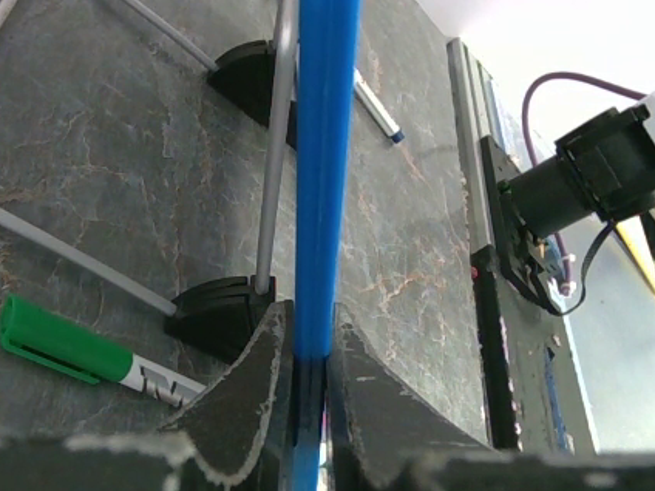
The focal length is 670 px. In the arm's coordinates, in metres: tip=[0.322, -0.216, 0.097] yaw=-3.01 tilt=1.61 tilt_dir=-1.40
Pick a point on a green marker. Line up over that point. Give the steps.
Green marker: pixel (39, 335)
Where the gripper would land: (96, 445)
Gap right in the picture ≈ -0.029 m
Gap up in the picture ≈ 0.021 m
Picture right, in the arm's axes = (cos(yaw), sin(yaw)) = (cos(-3.01), sin(-3.01)) = (-0.991, -0.131)
Picture up, in the arm's axes = (-sin(yaw), cos(yaw)) = (0.131, -0.991)
Move = gap right * picture right + gap up * picture up = -0.029 * (-0.991, -0.131) + 0.021 * (0.131, -0.991) = (0.031, -0.017) m
New position = tip + move = (0.322, -0.216) + (0.031, -0.017) = (0.353, -0.233) m
Distance to move = sqrt(0.031^2 + (-0.017)^2) = 0.035 m
Lined up to begin with (within 0.02 m)? 0.035 >= 0.02, so no
